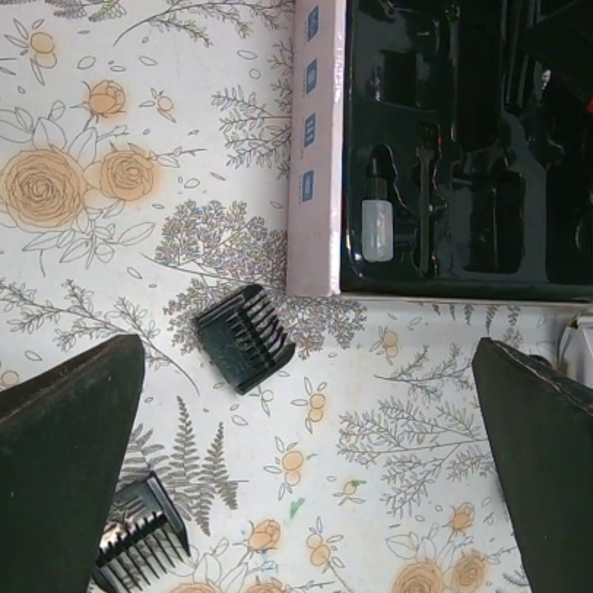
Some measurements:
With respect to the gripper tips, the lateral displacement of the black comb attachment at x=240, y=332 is 0.04m to the left.
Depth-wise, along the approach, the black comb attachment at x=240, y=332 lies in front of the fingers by 0.10m.
